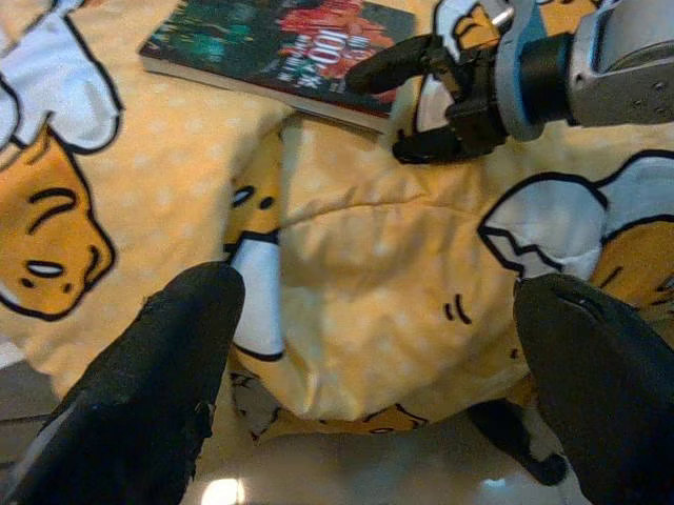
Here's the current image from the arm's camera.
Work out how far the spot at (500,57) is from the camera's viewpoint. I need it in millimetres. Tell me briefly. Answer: The spot at (500,57) sits 246 mm from the camera.
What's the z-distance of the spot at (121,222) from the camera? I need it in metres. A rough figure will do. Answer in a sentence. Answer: The distance from the camera to the spot at (121,222) is 0.29 m.
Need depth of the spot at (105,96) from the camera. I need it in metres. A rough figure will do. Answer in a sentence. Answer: The distance between the lens and the spot at (105,96) is 0.32 m.
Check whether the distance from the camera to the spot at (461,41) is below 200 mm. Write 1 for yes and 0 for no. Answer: 0
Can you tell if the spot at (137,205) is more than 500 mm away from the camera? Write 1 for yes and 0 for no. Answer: 0
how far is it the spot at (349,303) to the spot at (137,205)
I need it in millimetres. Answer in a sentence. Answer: The actual distance between the spot at (349,303) and the spot at (137,205) is close to 174 mm.
